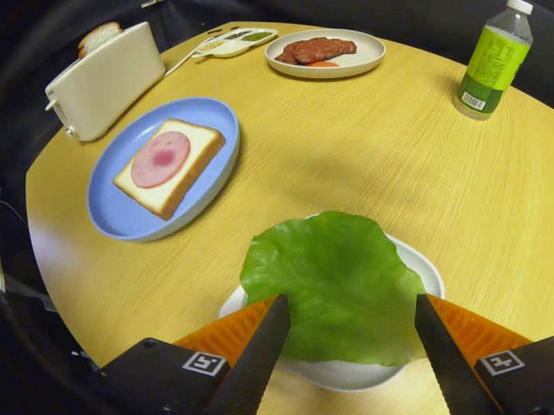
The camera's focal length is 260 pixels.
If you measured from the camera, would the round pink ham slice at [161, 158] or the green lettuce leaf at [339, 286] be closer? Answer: The green lettuce leaf.
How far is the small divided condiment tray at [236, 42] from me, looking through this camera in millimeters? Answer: About 448 millimetres.
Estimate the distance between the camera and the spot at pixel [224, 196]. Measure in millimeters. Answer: About 243 millimetres.
